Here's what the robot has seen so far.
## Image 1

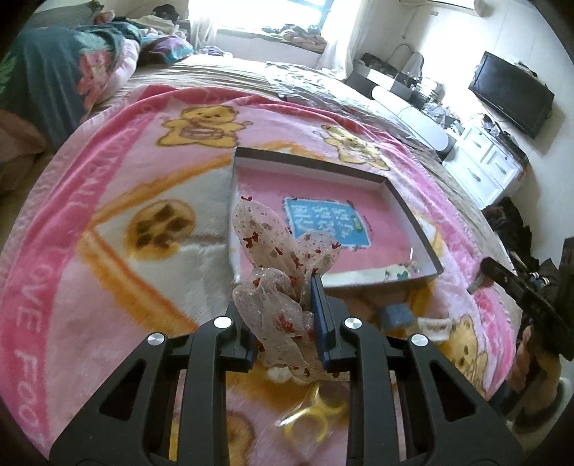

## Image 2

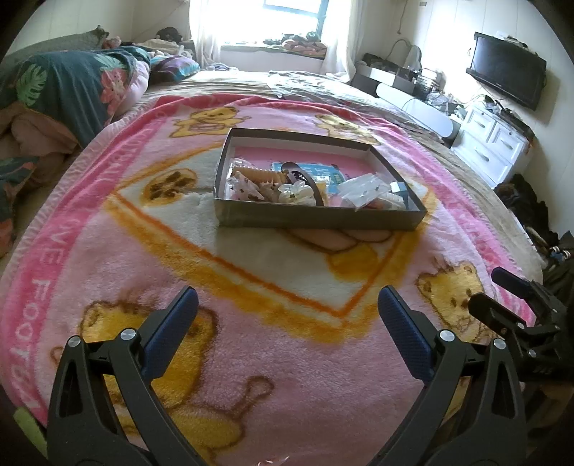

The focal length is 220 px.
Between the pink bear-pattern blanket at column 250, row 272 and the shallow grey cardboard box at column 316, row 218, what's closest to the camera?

the pink bear-pattern blanket

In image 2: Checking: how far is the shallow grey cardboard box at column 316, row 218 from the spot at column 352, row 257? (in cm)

6.4 centimeters

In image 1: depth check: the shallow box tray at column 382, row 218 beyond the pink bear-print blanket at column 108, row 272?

yep

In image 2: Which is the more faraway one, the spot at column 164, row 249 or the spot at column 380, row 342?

the spot at column 164, row 249

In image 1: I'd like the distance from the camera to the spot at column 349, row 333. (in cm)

7.0 centimeters

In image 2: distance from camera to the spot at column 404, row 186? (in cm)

30.7 centimeters

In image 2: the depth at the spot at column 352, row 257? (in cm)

25.3 centimeters

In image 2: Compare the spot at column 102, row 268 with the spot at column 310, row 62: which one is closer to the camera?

the spot at column 102, row 268

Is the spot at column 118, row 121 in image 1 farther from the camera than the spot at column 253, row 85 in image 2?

nope

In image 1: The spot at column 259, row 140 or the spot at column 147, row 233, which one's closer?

the spot at column 147, row 233

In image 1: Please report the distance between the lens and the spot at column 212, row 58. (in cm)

102.4 centimeters

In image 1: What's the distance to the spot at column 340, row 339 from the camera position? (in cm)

7.0 centimeters

